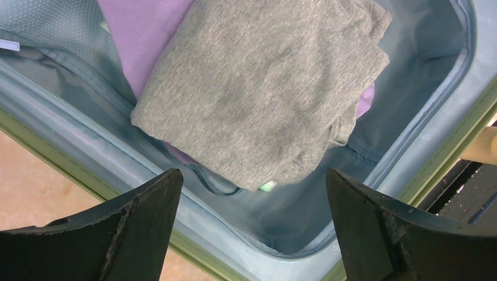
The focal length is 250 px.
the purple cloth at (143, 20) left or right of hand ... Left
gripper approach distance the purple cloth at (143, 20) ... 14.8 cm
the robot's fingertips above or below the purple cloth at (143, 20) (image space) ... Below
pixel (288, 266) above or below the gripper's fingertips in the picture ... Below
